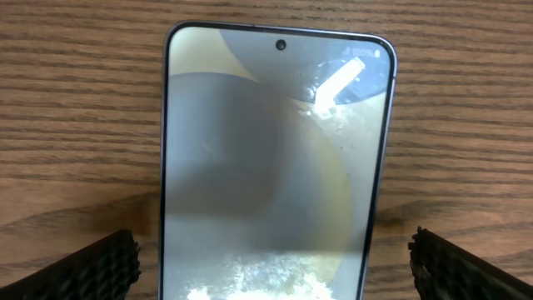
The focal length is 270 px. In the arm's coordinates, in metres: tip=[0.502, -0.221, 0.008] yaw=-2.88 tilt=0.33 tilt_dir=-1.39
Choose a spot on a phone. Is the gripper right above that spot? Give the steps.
Phone: pixel (278, 92)
Going straight down, the gripper lands at: (264, 240)
Error right in the picture: about 0.004 m
Error up in the picture: about 0.054 m
Picture right, in the arm's axes = (cos(yaw), sin(yaw)) = (cos(-2.88), sin(-2.88)) = (-0.966, -0.259)
Picture up, in the arm's axes = (-sin(yaw), cos(yaw)) = (0.259, -0.966)
Move = error right * picture right + error up * picture up = 0.004 * (-0.966, -0.259) + 0.054 * (0.259, -0.966) = (0.010, -0.053) m
Target = tip + move = (0.502, -0.221) + (0.010, -0.053) = (0.512, -0.274) m
Distance to move = sqrt(0.010^2 + (-0.053)^2) = 0.054 m
Lined up (within 0.02 m)? 0.054 >= 0.02, so no
